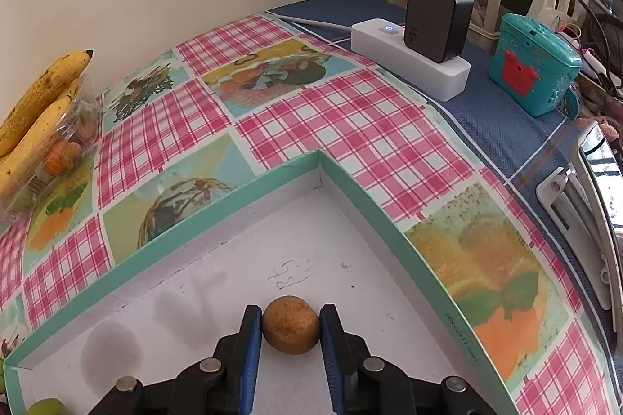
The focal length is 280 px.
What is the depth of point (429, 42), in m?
0.154
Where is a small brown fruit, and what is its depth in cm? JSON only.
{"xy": [290, 331], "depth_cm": 10.7}
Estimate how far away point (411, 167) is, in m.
0.157
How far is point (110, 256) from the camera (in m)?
0.164
